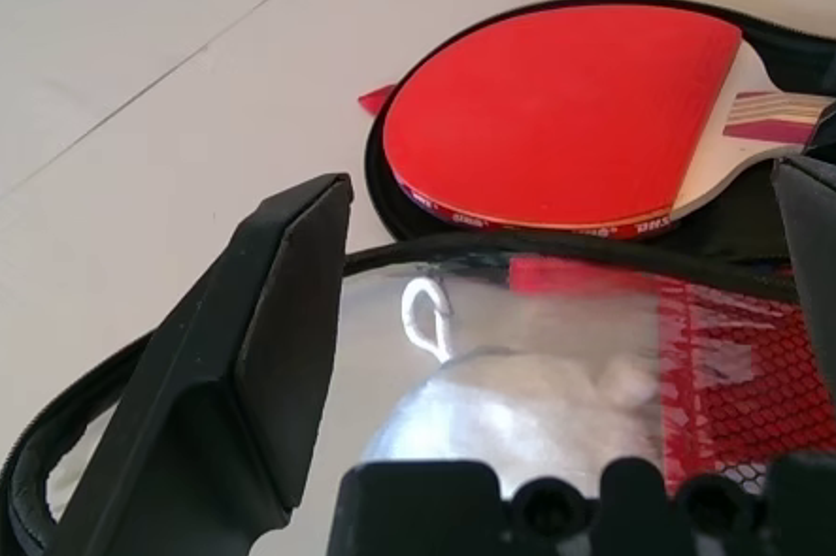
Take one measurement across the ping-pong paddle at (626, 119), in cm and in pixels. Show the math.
True size ≈ 17.2 cm
Opposite edges: (385, 119), (816, 119)
Size in pixels = 816 − 385 = 431 px
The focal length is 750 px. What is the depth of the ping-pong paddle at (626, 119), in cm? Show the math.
Depth = focal length × true size ÷ size in pixels = 750 × 17.2 ÷ 431 = 29.9 cm
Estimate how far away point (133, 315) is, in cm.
29.5
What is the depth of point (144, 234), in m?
0.330
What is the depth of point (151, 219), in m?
0.337
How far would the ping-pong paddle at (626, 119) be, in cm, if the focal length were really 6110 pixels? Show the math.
Depth = focal length × true size ÷ size in pixels = 6110 × 17.2 ÷ 431 = 243.8 cm
